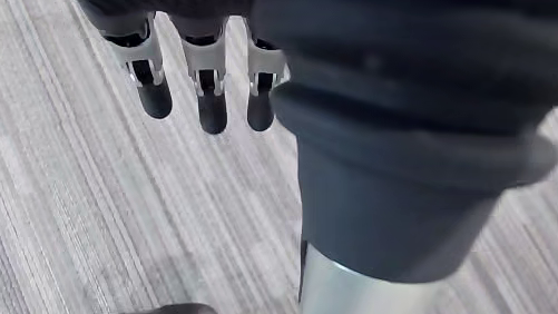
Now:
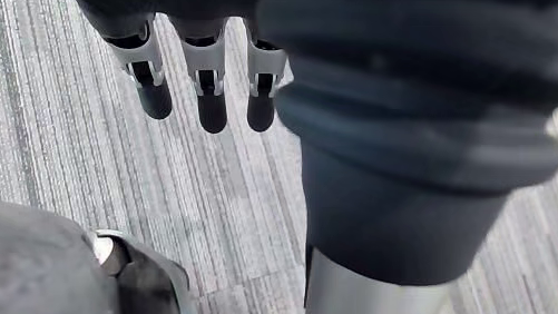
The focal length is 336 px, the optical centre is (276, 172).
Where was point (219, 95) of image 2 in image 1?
on the gripper
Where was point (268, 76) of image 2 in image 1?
on the gripper
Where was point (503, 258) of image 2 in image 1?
[504, 217]
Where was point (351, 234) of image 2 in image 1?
on the gripper
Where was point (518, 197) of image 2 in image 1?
hidden
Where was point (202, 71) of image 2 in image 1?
on the gripper
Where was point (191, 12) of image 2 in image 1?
on the gripper
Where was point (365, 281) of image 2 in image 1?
on the gripper
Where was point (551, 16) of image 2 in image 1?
on the gripper
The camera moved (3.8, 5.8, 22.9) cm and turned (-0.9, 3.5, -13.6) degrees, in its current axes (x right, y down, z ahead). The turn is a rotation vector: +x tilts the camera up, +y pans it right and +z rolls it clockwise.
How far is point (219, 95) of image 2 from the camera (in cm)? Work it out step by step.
Match in image 1: it moves with the camera, so can't triangulate
Estimated depth ≈ 16.3 cm
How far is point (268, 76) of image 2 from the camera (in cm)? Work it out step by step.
Match in image 1: it moves with the camera, so can't triangulate
Estimated depth ≈ 13.3 cm
